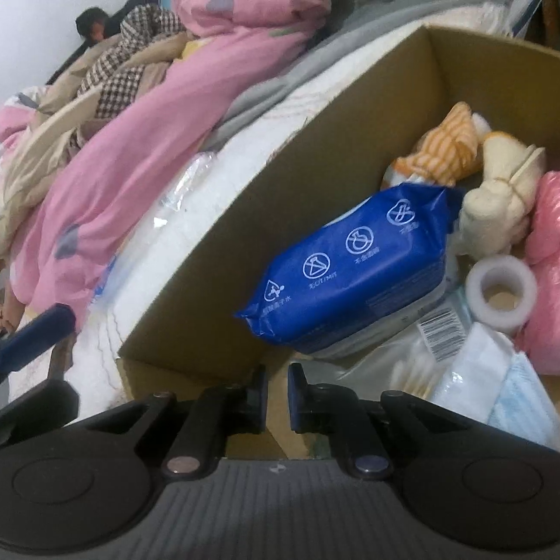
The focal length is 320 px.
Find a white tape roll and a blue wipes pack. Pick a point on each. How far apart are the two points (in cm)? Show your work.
White tape roll: at (500, 293), depth ≈ 15.7 cm
Blue wipes pack: at (358, 263), depth ≈ 14.8 cm
Difference across the image ≈ 9.3 cm
Depth difference = 15.7 - 14.8 = 0.9 cm
Straight-line distance = sqrt(difference across the image^2 + depth difference^2) = sqrt(9.3^2 + 0.9^2) = 9.3 cm
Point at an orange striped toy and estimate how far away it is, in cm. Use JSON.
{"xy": [444, 151], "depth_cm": 18.2}
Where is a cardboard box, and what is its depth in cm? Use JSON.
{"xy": [323, 142], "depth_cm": 16.8}
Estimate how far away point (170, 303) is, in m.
0.17
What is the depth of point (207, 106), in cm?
28.9
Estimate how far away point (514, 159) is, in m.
0.15
